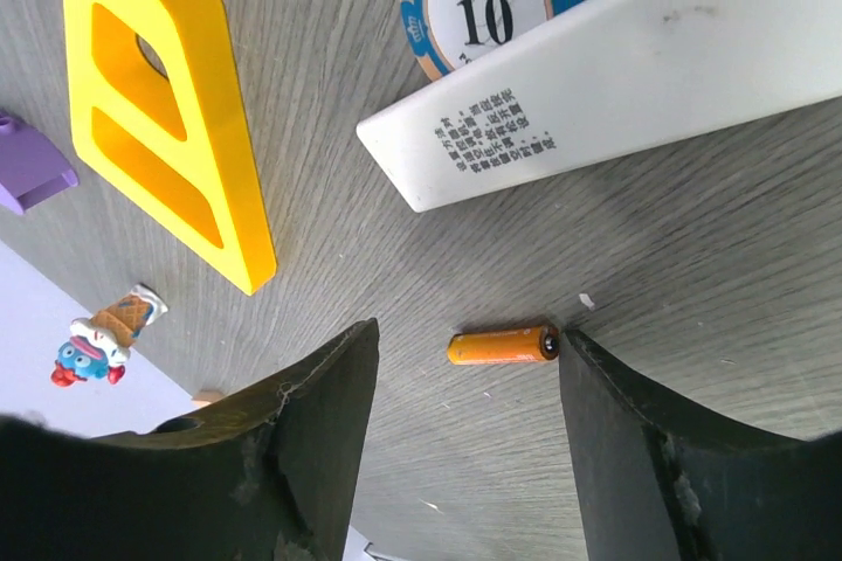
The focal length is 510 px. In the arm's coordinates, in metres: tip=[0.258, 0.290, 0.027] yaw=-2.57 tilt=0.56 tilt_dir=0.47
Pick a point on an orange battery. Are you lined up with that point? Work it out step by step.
Orange battery: pixel (517, 345)
Going straight down, the gripper lands at: (495, 303)
Gap right in the image: about 0.012 m
Gap up in the image: about -0.007 m
Image right, in the arm's axes = (cos(yaw), sin(yaw)) = (cos(-2.57), sin(-2.57)) = (-0.841, -0.541)
Image up, in the arm's axes = (-sin(yaw), cos(yaw)) = (0.541, -0.841)
Move = gap right * image right + gap up * image up = 0.012 * (-0.841, -0.541) + (-0.007) * (0.541, -0.841) = (-0.014, -0.001) m
Target = tip + move = (0.258, 0.290) + (-0.014, -0.001) = (0.244, 0.289) m
Distance to move = sqrt((-0.014)^2 + (-0.001)^2) = 0.014 m
Lined up (within 0.02 m)? 0.014 < 0.02, so yes
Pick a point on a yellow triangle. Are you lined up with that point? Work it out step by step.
Yellow triangle: pixel (159, 129)
Going straight down, the gripper lands at: (495, 303)
Gap right in the image: about -0.114 m
Gap up in the image: about 0.035 m
Image right, in the arm's axes = (cos(yaw), sin(yaw)) = (cos(-2.57), sin(-2.57)) = (-0.841, -0.541)
Image up, in the arm's axes = (-sin(yaw), cos(yaw)) = (0.541, -0.841)
Move = gap right * image right + gap up * image up = -0.114 * (-0.841, -0.541) + 0.035 * (0.541, -0.841) = (0.115, 0.032) m
Target = tip + move = (0.258, 0.290) + (0.115, 0.032) = (0.373, 0.322) m
Distance to move = sqrt(0.115^2 + 0.032^2) = 0.119 m
Lined up (within 0.02 m)? 0.119 >= 0.02, so no
